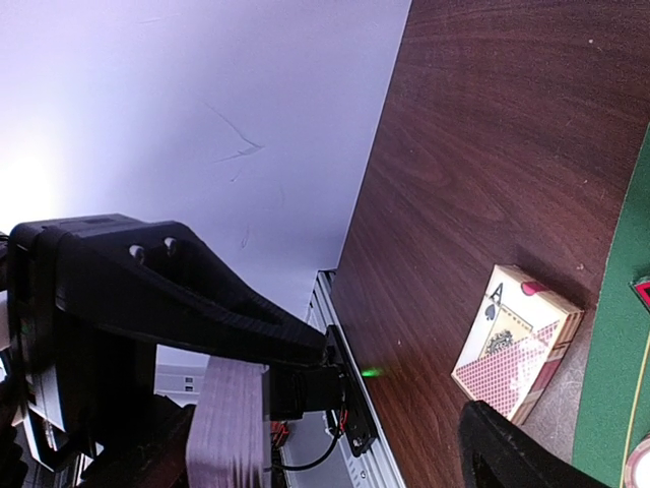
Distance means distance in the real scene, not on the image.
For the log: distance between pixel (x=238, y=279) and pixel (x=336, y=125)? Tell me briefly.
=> Roughly 38.4 centimeters in a straight line.
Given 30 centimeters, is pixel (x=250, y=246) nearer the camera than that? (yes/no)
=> No
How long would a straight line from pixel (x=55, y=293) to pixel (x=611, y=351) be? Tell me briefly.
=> It's about 23.6 centimeters.
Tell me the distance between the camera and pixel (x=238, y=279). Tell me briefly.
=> Roughly 12.0 centimeters.
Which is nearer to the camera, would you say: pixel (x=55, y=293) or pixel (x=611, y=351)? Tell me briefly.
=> The closer one is pixel (x=55, y=293).
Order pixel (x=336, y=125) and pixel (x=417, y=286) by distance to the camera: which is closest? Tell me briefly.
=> Looks like pixel (x=417, y=286).
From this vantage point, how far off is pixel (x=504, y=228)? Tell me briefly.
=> Depth: 22.5 centimeters.
